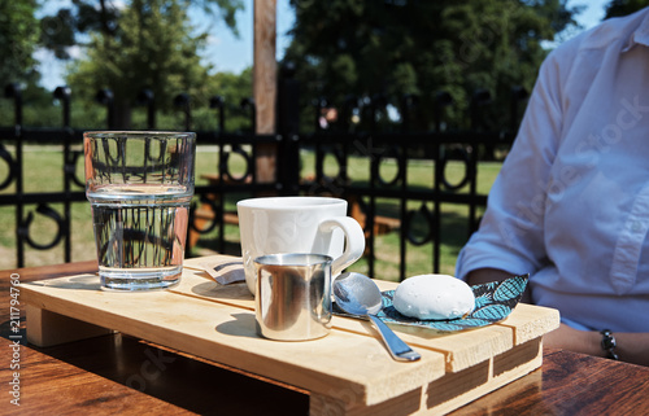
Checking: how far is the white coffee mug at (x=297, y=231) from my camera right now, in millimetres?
About 631 millimetres from the camera.

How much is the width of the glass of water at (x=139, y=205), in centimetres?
7.0 centimetres

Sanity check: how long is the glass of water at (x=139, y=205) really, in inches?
around 4.5 inches

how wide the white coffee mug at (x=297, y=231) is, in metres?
I'd put it at 0.083 metres.

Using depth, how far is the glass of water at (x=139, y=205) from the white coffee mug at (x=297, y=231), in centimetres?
They're about 12.6 centimetres apart.

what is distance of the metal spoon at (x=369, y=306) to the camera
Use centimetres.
Its depth is about 61.8 centimetres.

